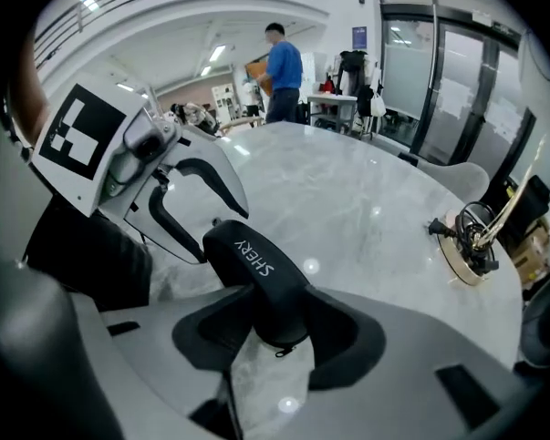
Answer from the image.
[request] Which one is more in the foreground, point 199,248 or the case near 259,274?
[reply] the case near 259,274
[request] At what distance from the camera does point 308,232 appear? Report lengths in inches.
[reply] 7.8in
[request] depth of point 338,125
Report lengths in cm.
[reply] 170.8cm
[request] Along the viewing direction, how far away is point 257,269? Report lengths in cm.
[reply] 12.3cm
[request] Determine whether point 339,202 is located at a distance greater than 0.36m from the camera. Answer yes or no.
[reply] no
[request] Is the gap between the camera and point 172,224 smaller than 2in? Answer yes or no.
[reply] no
